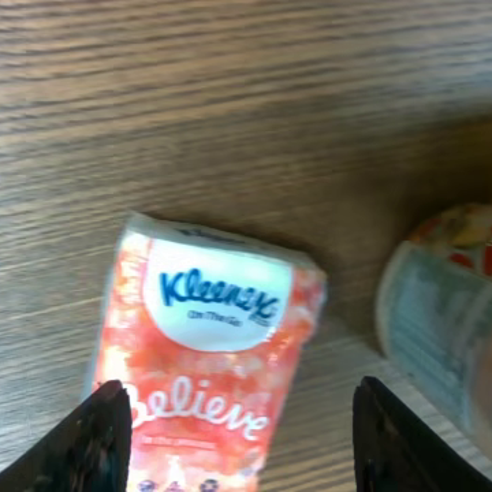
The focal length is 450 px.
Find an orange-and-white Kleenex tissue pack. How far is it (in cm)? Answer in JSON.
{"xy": [215, 294], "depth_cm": 11.9}
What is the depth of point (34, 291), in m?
0.126
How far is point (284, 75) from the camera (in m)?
0.125
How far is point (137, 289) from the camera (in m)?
0.117
